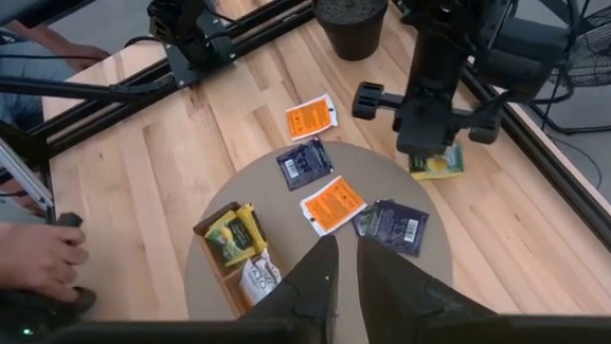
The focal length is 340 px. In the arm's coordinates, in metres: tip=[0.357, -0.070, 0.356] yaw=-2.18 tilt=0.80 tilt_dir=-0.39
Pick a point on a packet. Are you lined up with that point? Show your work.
Packet: at (446, 165)
Going straight down, the gripper lands at: (388, 318)
Offset right in the picture ≈ 0.099 m
Offset up in the picture ≈ 0.206 m
Picture right, in the arm's axes = (cos(yaw), sin(yaw)) = (cos(-2.18), sin(-2.18)) = (-0.572, -0.820)
Picture up, in the arm's axes = (-sin(yaw), cos(yaw)) = (0.820, -0.572)
Move = offset right · picture right + offset up · picture up = 0.099 · (-0.572, -0.820) + 0.206 · (0.820, -0.572) = (0.112, -0.199) m
New position = tip + move = (0.357, -0.070) + (0.112, -0.199) = (0.469, -0.269) m
Length of the move = √(0.112² + (-0.199)²) = 0.228 m
Lined up (within 0.02 m)? 0.228 ≥ 0.02, so no
